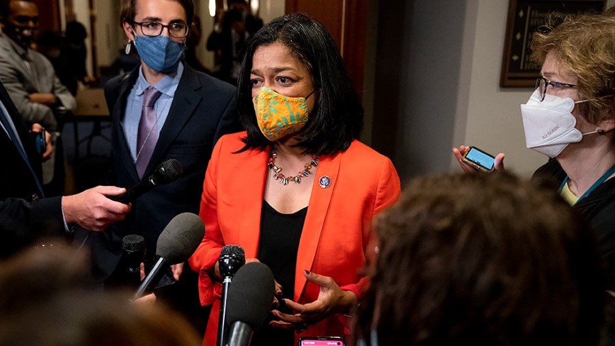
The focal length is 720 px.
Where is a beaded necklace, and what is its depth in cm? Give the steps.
Position in the image: (292, 178)
Edges: (267, 167), (318, 165)
Apparent size = √((318 - 267)² + (167 - 165)²) = 51 px
Actual size ≈ 10.8 cm
Distance from the camera = focal length × actual size / apparent size = 720 × 10.8 / 51 = 152.5 cm
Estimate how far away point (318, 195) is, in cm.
147.4
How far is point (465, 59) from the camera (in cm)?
234.1
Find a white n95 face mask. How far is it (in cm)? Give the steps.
Position in the image: (550, 124)
Edges: (533, 93), (564, 148)
Apparent size = √((564 - 533)² + (148 - 93)²) = 63 px
Actual size ≈ 12.7 cm
Distance from the camera = focal length × actual size / apparent size = 720 × 12.7 / 63 = 145.1 cm
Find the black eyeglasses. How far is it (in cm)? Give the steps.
Position in the image: (159, 27)
Edges: (132, 23), (187, 31)
Apparent size = √((187 - 132)² + (31 - 23)²) = 56 px
Actual size ≈ 14.3 cm
Distance from the camera = focal length × actual size / apparent size = 720 × 14.3 / 56 = 183.9 cm
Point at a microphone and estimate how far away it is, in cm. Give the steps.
Position in the image: (174, 247)
Edges: (134, 299), (197, 215)
Apparent size = √((197 - 134)² + (299 - 215)²) = 105 px
Actual size ≈ 17.0 cm
Distance from the camera = focal length × actual size / apparent size = 720 × 17.0 / 105 = 116.6 cm
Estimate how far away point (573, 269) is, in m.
0.842
